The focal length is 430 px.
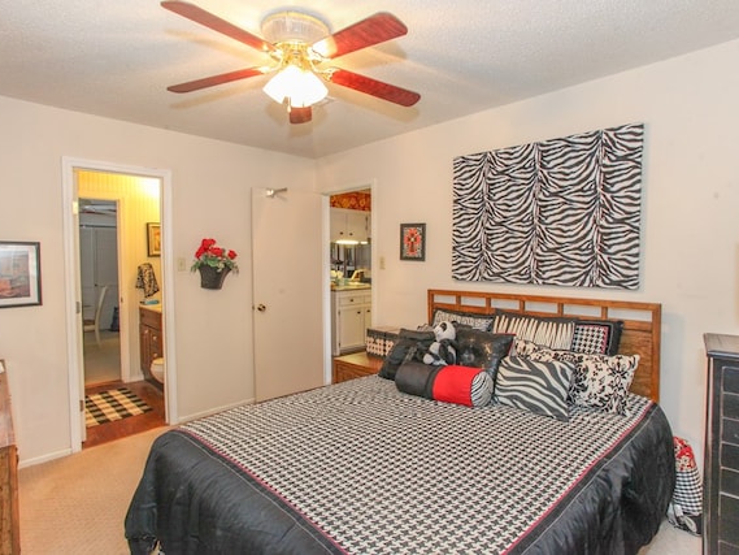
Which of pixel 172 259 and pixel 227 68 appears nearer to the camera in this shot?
pixel 227 68

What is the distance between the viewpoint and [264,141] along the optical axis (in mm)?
3965

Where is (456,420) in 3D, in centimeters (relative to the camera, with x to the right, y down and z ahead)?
(42, 68, 206)

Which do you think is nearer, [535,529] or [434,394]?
[535,529]

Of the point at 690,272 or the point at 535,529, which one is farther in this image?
the point at 690,272

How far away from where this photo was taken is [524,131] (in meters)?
2.98

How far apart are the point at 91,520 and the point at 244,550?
164cm

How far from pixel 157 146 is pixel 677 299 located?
12.7 ft

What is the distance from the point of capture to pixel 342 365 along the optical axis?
3562mm

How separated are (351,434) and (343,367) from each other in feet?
5.44

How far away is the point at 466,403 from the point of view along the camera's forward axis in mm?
2241

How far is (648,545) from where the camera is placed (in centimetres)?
205

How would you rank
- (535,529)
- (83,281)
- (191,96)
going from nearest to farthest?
(535,529), (191,96), (83,281)

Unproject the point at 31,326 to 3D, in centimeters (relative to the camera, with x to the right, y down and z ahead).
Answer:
(-236, 35, 306)

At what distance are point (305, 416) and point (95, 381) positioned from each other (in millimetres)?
3978

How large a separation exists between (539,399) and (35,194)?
3.51m

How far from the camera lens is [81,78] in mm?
2585

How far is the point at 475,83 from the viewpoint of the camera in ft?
8.76

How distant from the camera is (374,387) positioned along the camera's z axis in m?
2.59

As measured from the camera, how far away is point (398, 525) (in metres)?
1.25

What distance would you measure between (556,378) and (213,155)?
3365 mm

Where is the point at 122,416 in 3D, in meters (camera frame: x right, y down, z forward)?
(-2.21, 1.24, 3.89)

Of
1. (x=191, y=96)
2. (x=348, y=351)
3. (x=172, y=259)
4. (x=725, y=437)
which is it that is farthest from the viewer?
(x=348, y=351)
